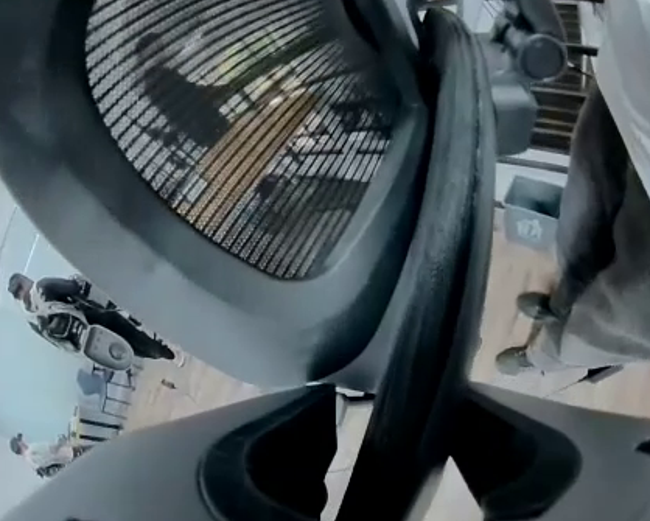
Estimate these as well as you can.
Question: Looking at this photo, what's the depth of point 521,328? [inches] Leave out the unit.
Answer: 28.0

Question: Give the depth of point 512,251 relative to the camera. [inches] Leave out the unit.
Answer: 33.7

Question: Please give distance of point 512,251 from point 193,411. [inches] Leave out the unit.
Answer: 101.8

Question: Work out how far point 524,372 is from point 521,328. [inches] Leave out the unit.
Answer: 7.3

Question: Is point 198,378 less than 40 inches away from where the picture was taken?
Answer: No.

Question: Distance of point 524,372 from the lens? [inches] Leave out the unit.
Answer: 24.6

